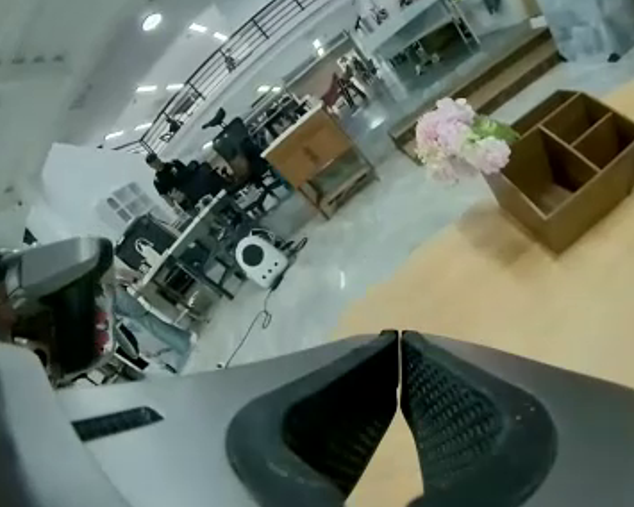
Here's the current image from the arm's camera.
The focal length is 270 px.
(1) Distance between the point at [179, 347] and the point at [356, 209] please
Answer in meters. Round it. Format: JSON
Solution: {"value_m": 2.3}
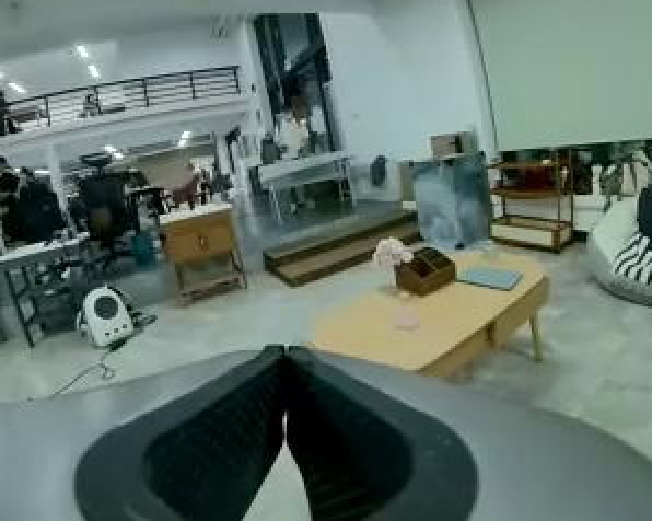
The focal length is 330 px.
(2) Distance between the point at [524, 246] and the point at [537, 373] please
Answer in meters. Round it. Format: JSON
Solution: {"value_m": 1.6}
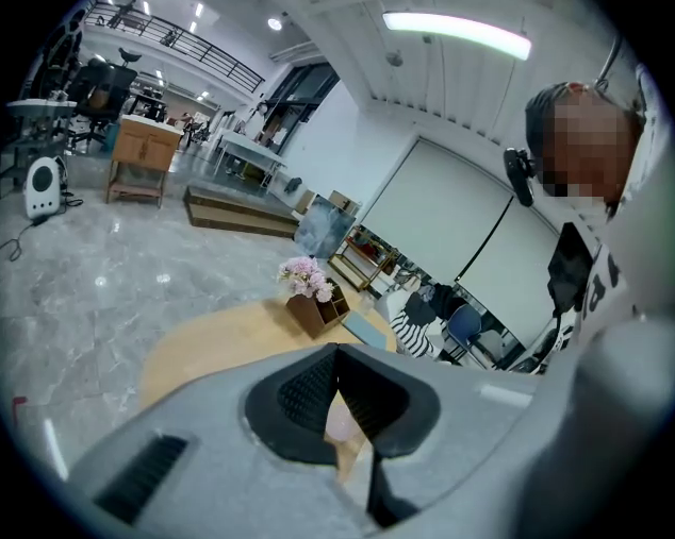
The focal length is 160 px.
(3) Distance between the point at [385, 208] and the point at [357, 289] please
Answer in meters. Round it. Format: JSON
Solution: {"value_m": 1.4}
